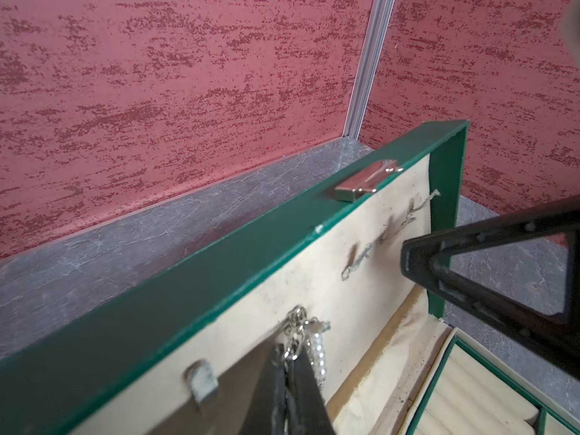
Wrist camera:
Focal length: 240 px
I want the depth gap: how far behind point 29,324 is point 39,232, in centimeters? 8.5
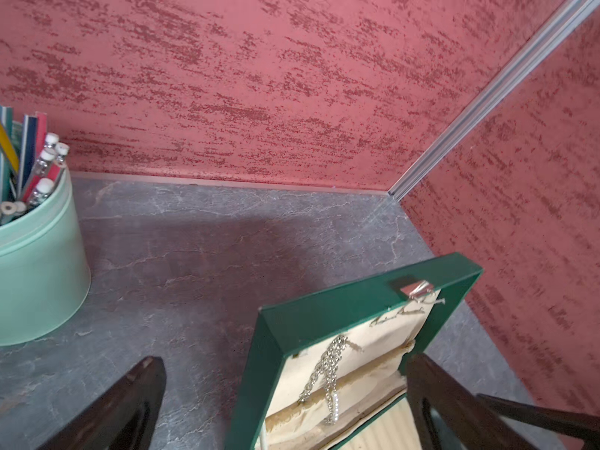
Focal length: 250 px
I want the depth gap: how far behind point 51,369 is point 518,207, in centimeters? 36.0
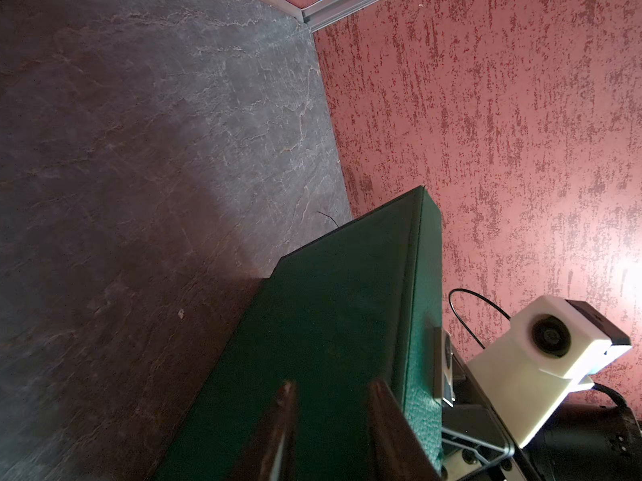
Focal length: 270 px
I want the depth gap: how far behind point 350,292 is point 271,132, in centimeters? 21.0
